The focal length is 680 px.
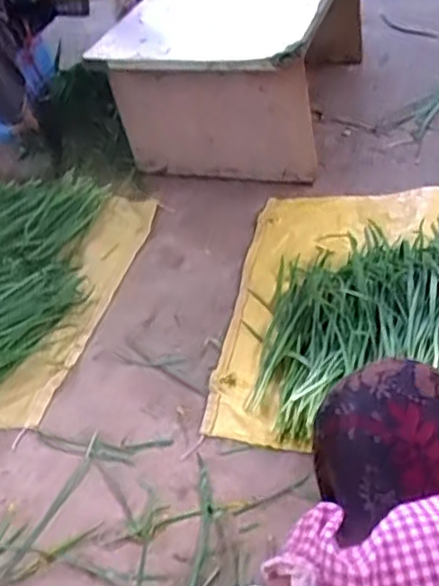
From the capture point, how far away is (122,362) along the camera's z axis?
3.410 ft

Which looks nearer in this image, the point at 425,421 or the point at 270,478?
the point at 425,421

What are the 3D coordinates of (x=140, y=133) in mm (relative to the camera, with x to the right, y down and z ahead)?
(-152, -310, 1332)

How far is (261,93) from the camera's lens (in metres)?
1.158

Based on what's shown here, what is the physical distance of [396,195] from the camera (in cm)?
123.6

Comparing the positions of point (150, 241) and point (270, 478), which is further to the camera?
point (150, 241)

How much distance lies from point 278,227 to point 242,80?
25.8 cm

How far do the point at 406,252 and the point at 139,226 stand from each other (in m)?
0.489

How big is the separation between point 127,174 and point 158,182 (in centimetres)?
6.6

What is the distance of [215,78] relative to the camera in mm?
1176

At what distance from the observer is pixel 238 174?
133.8cm

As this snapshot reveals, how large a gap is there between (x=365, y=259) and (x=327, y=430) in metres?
0.631

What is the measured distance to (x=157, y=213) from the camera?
1286mm

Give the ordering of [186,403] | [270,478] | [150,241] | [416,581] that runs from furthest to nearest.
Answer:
[150,241] > [186,403] > [270,478] > [416,581]

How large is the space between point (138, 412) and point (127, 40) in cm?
65.2

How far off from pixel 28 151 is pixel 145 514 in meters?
0.894

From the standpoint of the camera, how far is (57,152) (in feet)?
4.648

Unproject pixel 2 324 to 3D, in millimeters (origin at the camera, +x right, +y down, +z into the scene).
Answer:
(-327, 47, 1042)

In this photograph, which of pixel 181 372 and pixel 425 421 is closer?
pixel 425 421

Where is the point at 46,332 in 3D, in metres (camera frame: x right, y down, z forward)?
(-0.272, 0.063, 1.082)

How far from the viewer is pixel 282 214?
1225 millimetres

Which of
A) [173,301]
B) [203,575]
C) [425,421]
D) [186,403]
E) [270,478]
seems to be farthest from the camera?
[173,301]

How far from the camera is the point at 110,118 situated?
1.410 m
